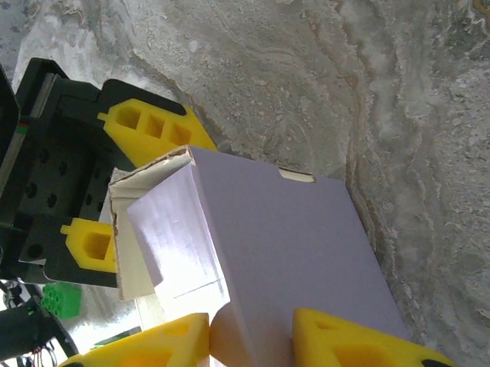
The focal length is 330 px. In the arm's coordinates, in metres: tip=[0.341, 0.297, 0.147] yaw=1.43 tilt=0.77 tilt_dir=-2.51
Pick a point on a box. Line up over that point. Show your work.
Box: pixel (216, 229)
Going straight down, the gripper lands at: (252, 326)
Offset right in the picture ~ -0.005 m
Offset up in the picture ~ 0.028 m
Picture right, in the arm's axes = (cos(yaw), sin(yaw)) = (cos(1.43), sin(1.43)) = (0.140, 0.990)
Picture up, in the arm's axes = (-sin(yaw), cos(yaw)) = (-0.990, 0.140)
Move = offset right * picture right + offset up * picture up = -0.005 * (0.140, 0.990) + 0.028 * (-0.990, 0.140) = (-0.028, -0.001) m
New position = tip + move = (0.341, 0.297) + (-0.028, -0.001) = (0.313, 0.296) m
Distance to move = sqrt((-0.028)**2 + (-0.001)**2) = 0.028 m
Lined up already (within 0.02 m)? 0.028 >= 0.02, so no
